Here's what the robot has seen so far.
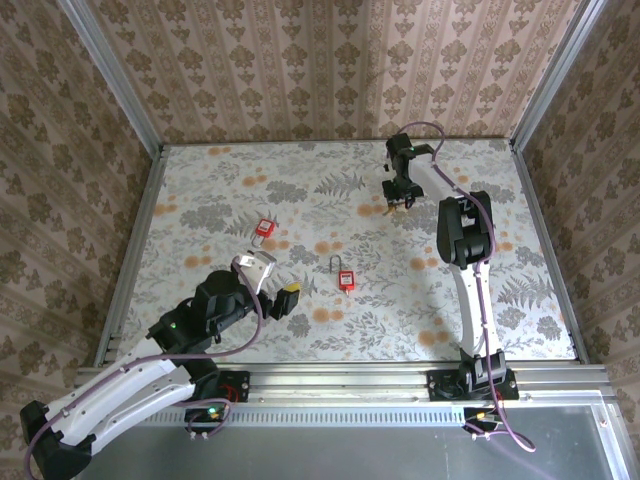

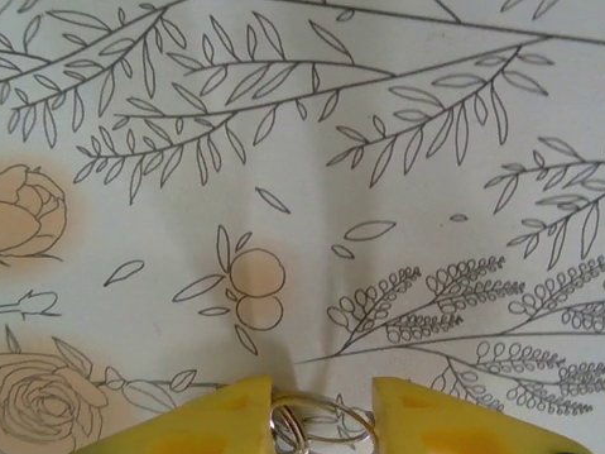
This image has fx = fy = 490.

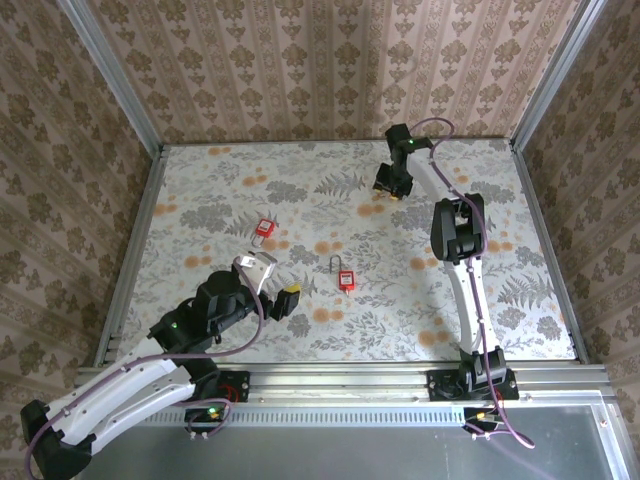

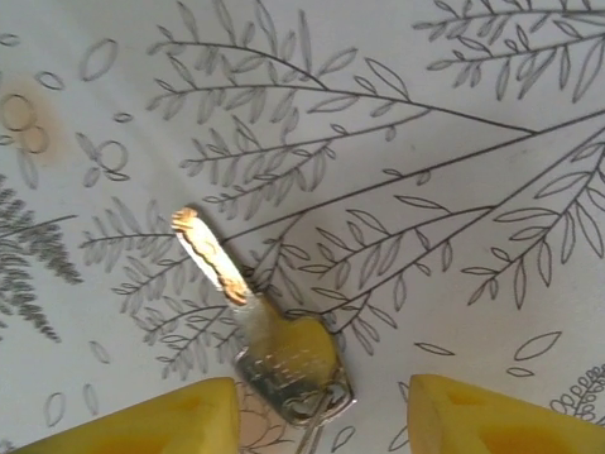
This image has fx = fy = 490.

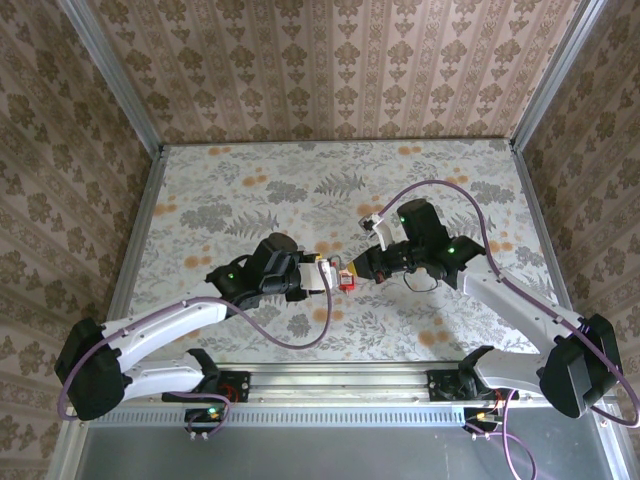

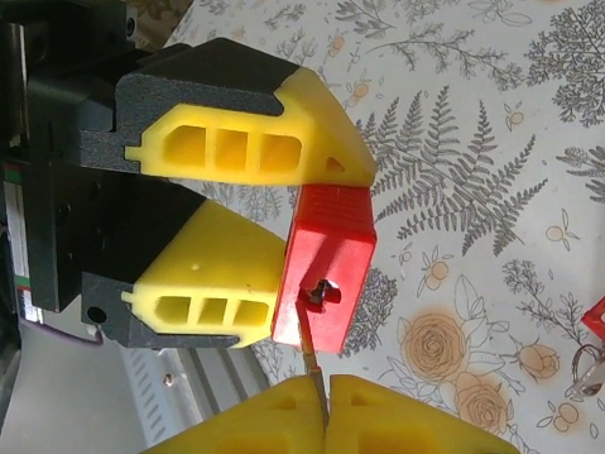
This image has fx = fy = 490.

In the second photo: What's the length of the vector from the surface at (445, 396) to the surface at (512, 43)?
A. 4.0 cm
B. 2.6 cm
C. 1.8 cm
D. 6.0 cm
D
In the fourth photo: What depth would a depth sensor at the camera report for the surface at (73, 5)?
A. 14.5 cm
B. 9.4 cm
B
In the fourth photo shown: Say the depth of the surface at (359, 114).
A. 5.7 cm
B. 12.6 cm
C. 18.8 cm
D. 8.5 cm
D
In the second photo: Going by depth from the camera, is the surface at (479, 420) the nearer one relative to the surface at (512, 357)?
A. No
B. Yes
B
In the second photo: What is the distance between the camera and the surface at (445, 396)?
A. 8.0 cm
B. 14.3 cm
A
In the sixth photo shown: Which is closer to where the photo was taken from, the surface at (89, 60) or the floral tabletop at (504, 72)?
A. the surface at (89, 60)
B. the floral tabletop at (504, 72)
A
